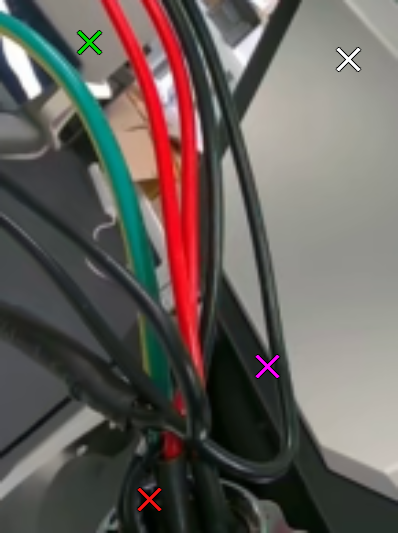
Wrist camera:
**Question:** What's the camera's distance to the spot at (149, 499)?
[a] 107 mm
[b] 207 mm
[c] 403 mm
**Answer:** [a] 107 mm

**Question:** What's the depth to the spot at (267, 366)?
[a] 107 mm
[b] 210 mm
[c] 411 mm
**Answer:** [b] 210 mm

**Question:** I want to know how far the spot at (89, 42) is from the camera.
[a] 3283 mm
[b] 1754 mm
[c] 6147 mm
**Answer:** [b] 1754 mm

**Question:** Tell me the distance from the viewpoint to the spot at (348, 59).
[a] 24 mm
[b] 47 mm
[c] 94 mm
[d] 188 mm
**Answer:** [d] 188 mm

